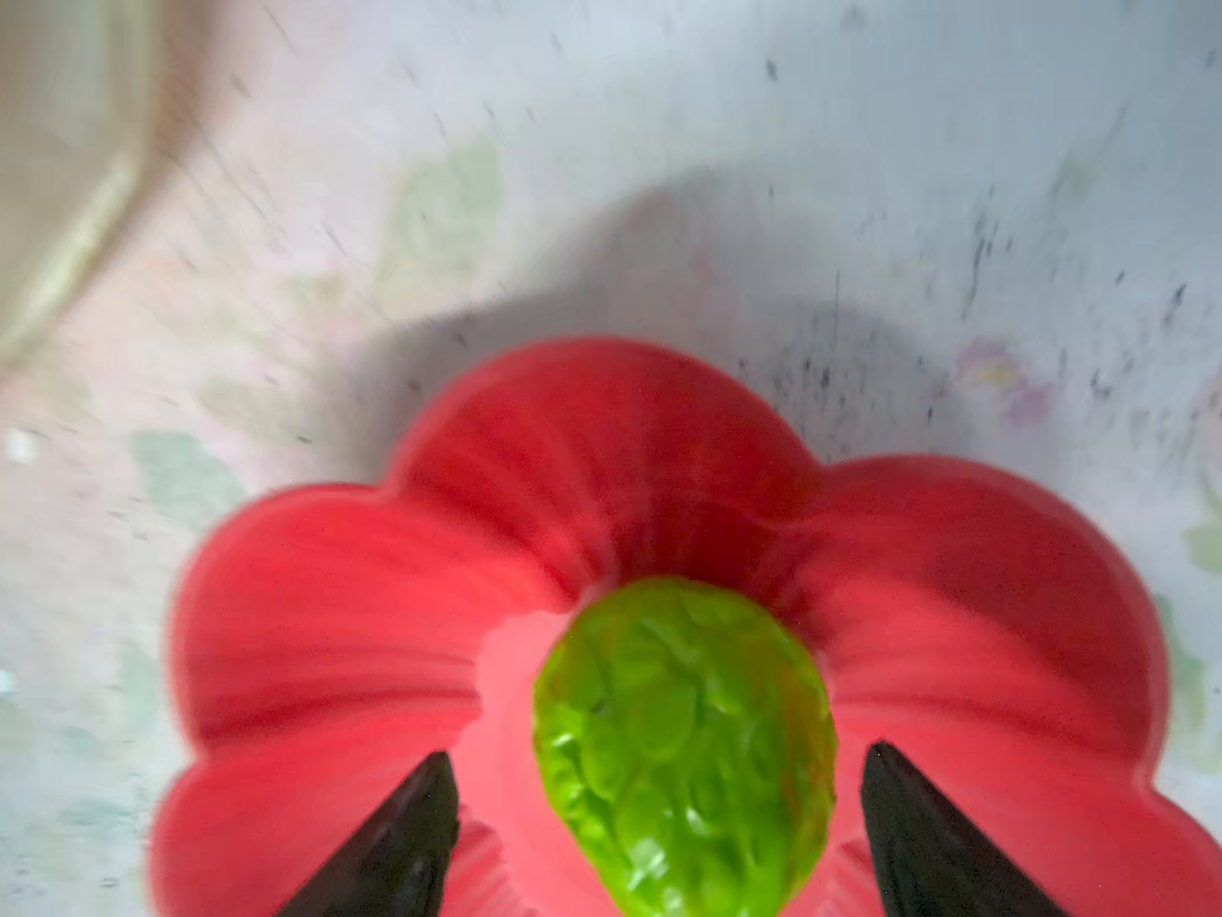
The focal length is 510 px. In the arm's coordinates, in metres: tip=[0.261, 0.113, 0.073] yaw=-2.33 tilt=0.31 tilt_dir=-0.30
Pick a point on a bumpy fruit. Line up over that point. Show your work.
Bumpy fruit: pixel (686, 738)
Going straight down, the gripper lands at: (651, 764)
Error right in the picture ≈ 0.006 m
Error up in the picture ≈ 0.003 m
Picture right, in the arm's axes = (cos(yaw), sin(yaw)) = (cos(-2.33), sin(-2.33)) = (-0.688, -0.725)
Picture up, in the arm's axes = (-sin(yaw), cos(yaw)) = (0.725, -0.688)
Move = error right × picture right + error up × picture up = 0.006 × (-0.688, -0.725) + 0.003 × (0.725, -0.688) = (-0.002, -0.006) m
New position = tip + move = (0.261, 0.113) + (-0.002, -0.006) = (0.259, 0.107) m
Length of the move = √((-0.002)² + (-0.006)²) = 0.006 m
Lined up before moving (within 0.02 m)? 0.006 < 0.02, so yes
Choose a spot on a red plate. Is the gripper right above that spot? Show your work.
Red plate: pixel (599, 428)
Going straight down, the gripper lands at: (651, 764)
Error right in the picture ≈ -0.015 m
Error up in the picture ≈ 0.055 m
Picture right, in the arm's axes = (cos(yaw), sin(yaw)) = (cos(-2.33), sin(-2.33)) = (-0.688, -0.725)
Picture up, in the arm's axes = (-sin(yaw), cos(yaw)) = (0.725, -0.688)
Move = error right × picture right + error up × picture up = -0.015 × (-0.688, -0.725) + 0.055 × (0.725, -0.688) = (0.050, -0.027) m
New position = tip + move = (0.261, 0.113) + (0.050, -0.027) = (0.311, 0.086) m
Length of the move = √(0.050² + (-0.027)²) = 0.057 m
Lined up (within 0.02 m)? 0.057 ≥ 0.02, so no
